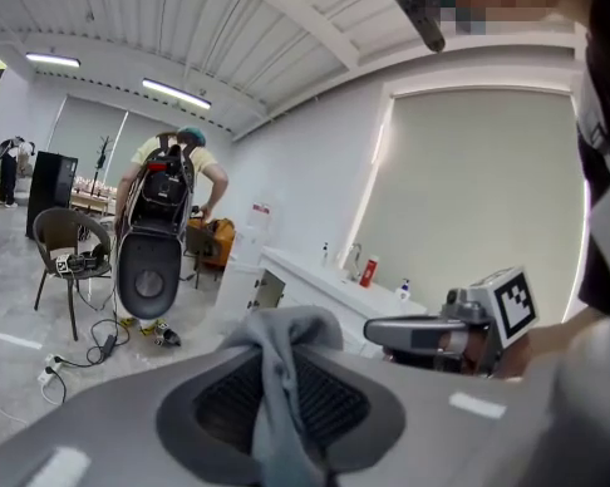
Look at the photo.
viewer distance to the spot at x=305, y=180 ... 206.9 centimeters
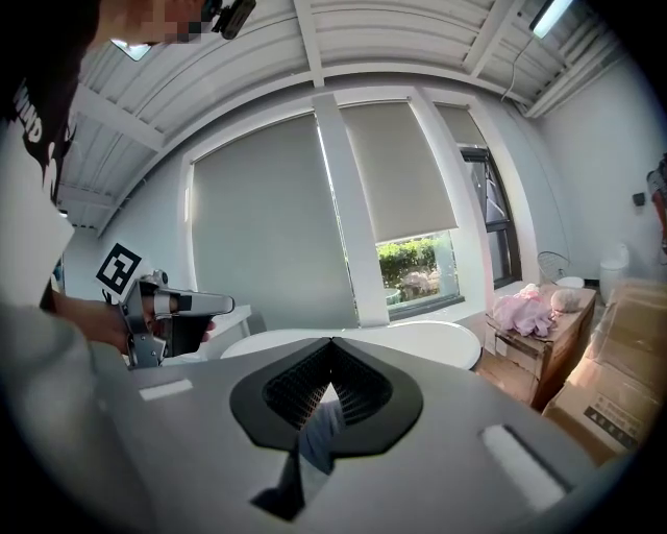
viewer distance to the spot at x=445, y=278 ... 132.5 centimeters
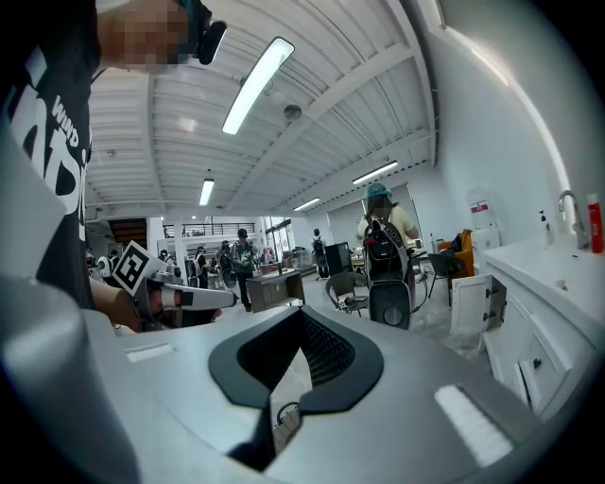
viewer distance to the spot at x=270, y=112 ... 152.5 centimeters
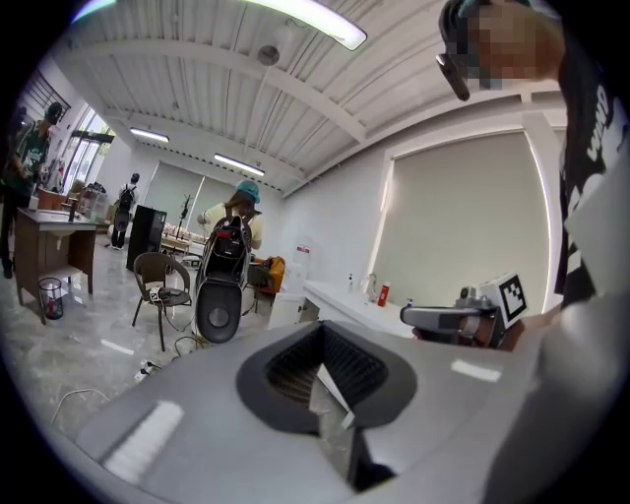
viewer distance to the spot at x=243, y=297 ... 235.4 centimeters
